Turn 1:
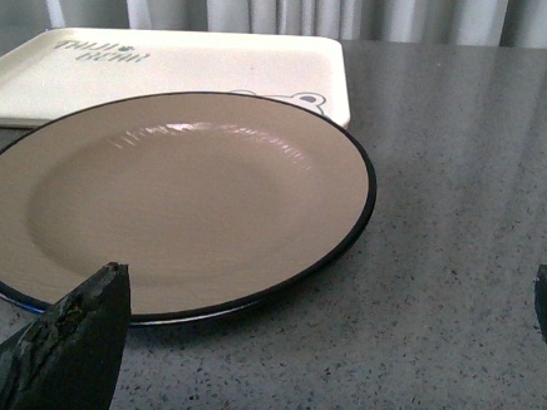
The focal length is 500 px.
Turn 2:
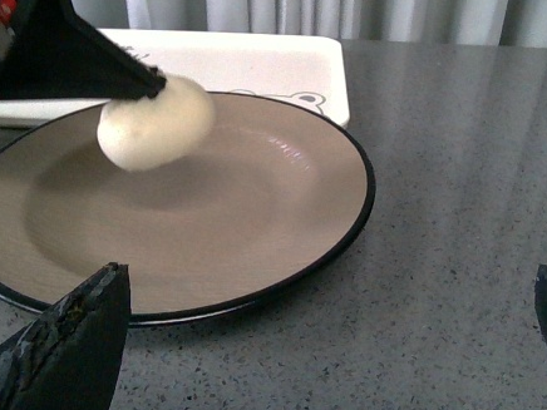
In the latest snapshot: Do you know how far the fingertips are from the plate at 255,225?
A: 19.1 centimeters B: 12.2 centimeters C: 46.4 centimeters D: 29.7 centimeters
A
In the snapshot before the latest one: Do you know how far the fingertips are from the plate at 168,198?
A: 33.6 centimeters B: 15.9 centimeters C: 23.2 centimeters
C
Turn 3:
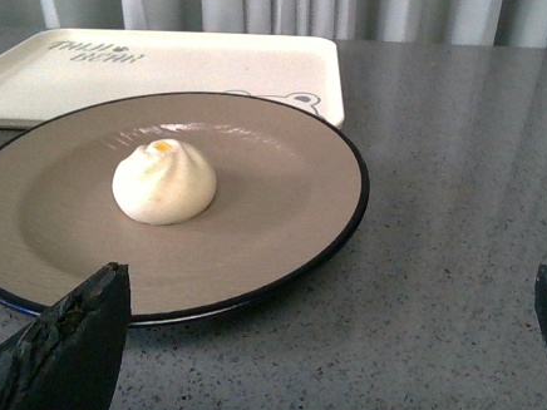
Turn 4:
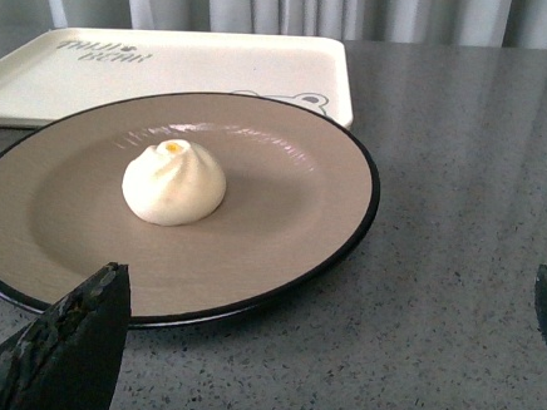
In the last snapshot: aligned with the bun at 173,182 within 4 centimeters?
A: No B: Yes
A
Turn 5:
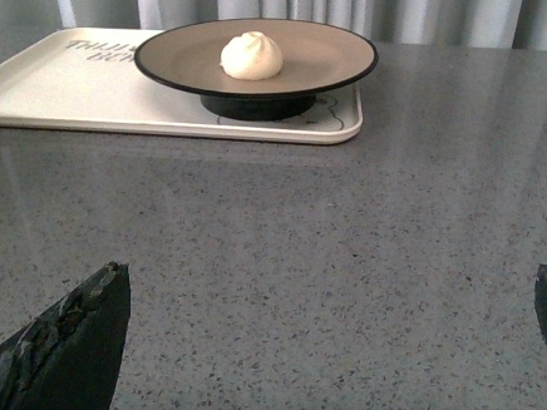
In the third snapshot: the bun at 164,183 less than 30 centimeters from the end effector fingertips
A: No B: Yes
B
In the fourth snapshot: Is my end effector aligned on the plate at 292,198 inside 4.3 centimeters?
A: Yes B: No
B
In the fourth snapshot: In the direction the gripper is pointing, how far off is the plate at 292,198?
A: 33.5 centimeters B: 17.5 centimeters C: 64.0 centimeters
B
